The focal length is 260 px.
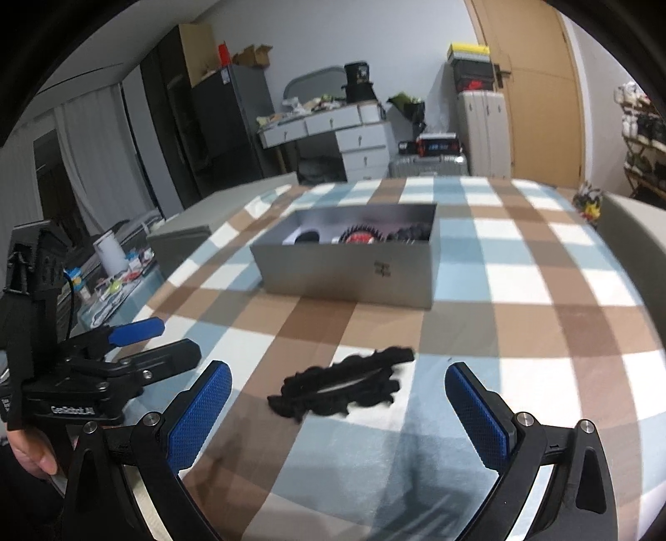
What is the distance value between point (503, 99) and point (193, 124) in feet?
8.447

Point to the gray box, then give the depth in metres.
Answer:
(350, 275), 0.227 metres

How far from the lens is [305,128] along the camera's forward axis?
1568 mm

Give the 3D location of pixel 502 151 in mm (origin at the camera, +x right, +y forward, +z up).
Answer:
(1019, 1202, 863)

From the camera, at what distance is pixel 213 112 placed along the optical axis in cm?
159.5

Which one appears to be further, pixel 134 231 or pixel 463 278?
pixel 134 231

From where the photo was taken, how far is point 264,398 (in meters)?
0.178

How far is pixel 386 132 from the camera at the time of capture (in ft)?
4.948

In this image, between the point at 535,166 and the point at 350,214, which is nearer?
the point at 350,214

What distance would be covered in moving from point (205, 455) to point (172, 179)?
10.111ft

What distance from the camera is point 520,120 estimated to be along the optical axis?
1.324 metres

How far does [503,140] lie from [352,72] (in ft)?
3.515

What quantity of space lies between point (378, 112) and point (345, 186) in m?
1.262

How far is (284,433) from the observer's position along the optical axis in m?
0.151

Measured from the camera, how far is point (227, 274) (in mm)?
363

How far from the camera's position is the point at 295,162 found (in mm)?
2060

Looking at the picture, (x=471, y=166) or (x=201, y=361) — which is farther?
(x=471, y=166)

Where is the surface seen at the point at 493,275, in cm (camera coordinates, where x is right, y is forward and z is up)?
(15.8, 23.0, 1.4)
